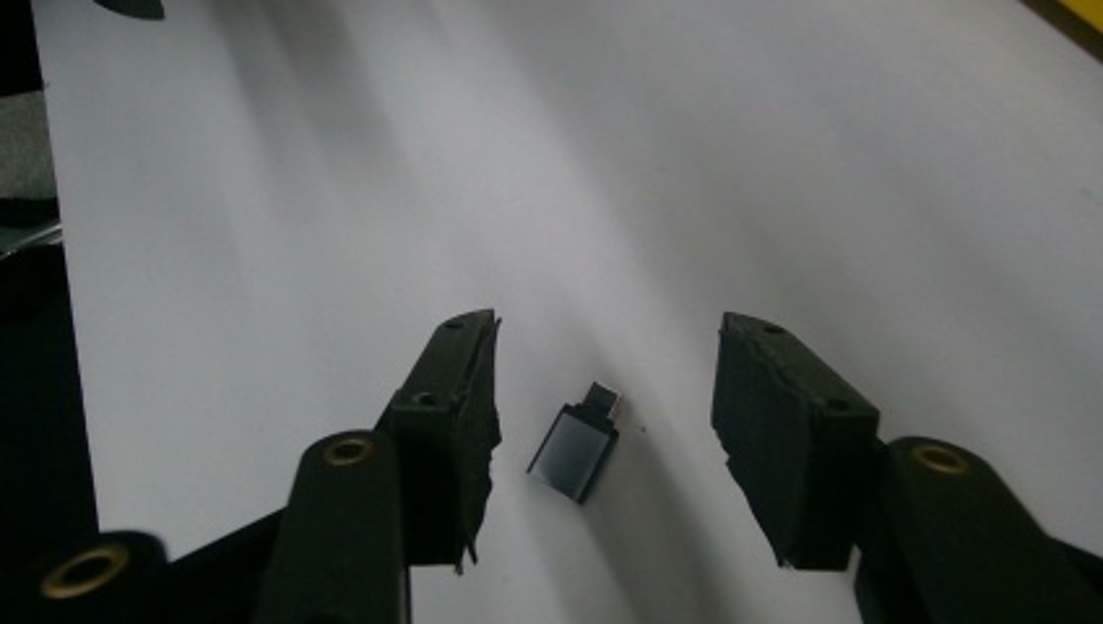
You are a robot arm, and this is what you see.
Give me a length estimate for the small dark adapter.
25 mm

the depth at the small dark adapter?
128 mm

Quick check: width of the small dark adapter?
13 mm

